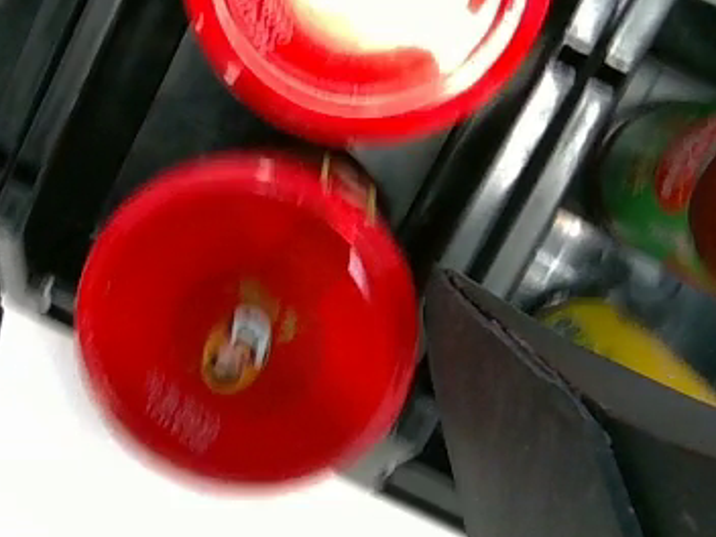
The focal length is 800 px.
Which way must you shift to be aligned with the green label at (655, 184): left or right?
right

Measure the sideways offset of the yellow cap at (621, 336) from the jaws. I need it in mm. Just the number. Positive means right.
+115

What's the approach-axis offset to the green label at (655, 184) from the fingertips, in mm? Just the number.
53

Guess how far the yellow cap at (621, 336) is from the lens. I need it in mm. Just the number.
228

